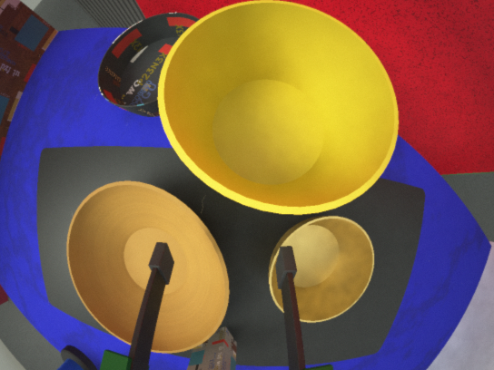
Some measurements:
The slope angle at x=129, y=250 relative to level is 1 degree.
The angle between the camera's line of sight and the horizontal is 88 degrees.
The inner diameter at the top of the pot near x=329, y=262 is 4.0 inches.
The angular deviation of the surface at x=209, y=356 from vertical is 0 degrees.
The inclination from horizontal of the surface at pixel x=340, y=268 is 65 degrees.
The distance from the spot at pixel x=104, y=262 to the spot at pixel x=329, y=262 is 10.2 inches.
